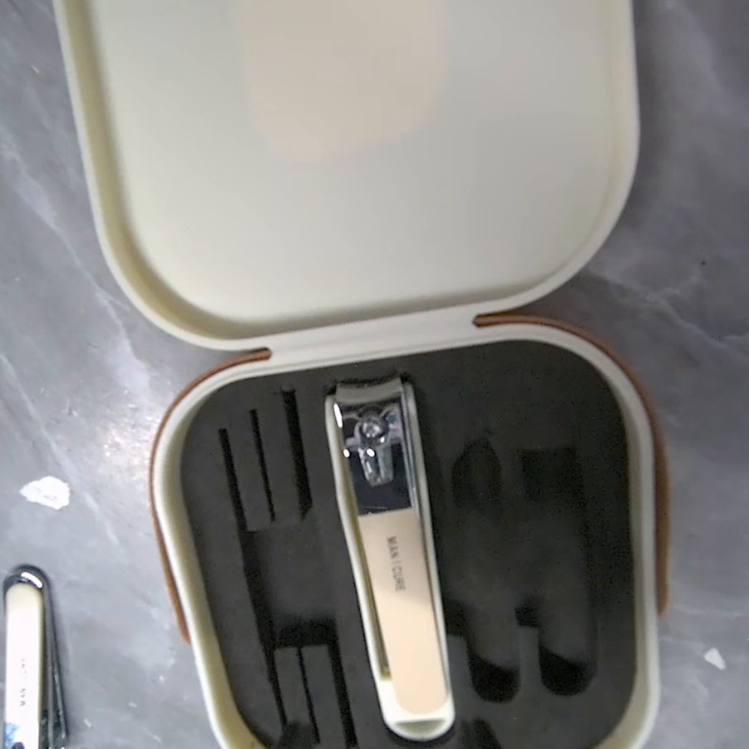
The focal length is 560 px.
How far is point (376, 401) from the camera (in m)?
0.120
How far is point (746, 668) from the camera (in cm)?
14.2
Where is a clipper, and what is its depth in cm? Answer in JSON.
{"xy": [380, 477], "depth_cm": 12.3}
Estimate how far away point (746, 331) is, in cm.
12.2
